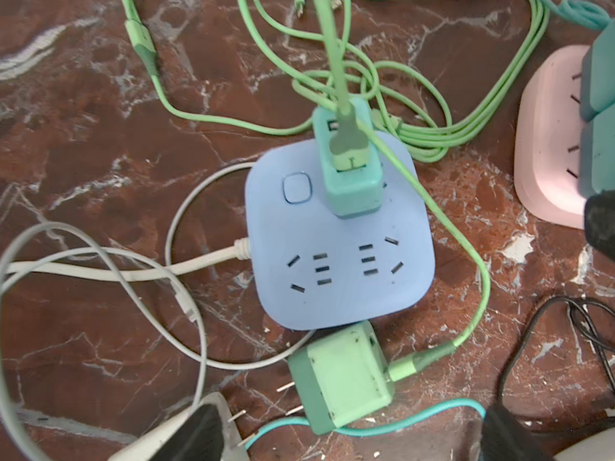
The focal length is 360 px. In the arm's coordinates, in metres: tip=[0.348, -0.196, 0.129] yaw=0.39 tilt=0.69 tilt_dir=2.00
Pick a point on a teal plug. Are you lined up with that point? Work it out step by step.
Teal plug: at (355, 184)
Spot straight below the gripper: (353, 370)
Error right in the picture: about 0.002 m
Error up in the picture: about 0.077 m
Picture right, in the arm's axes = (cos(yaw), sin(yaw)) = (cos(0.39), sin(0.39)) = (0.925, 0.380)
Picture up, in the arm's axes = (-sin(yaw), cos(yaw)) = (-0.380, 0.925)
Move = error right * picture right + error up * picture up = 0.002 * (0.925, 0.380) + 0.077 * (-0.380, 0.925) = (-0.027, 0.072) m
New position = tip + move = (0.348, -0.196) + (-0.027, 0.072) = (0.321, -0.124) m
Length of the move = sqrt((-0.027)^2 + 0.072^2) = 0.077 m
Lined up (within 0.02 m)? 0.077 >= 0.02, so no
